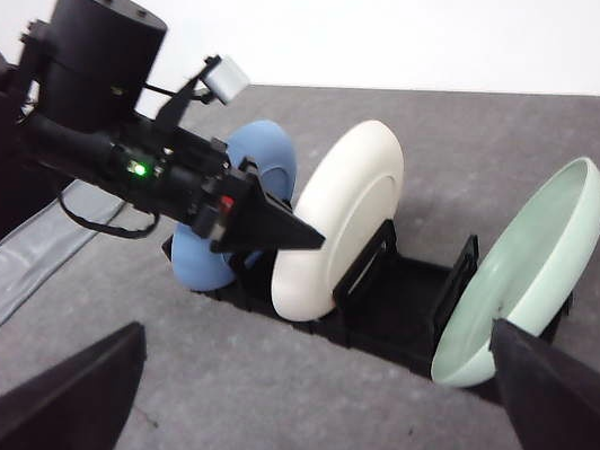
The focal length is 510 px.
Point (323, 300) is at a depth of 0.451 meters.
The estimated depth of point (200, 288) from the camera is 0.554 meters.
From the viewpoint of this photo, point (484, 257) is 0.548 meters away.
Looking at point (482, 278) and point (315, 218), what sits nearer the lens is point (315, 218).
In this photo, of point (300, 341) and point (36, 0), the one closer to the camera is point (300, 341).
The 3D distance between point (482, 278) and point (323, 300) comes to 0.163 meters.
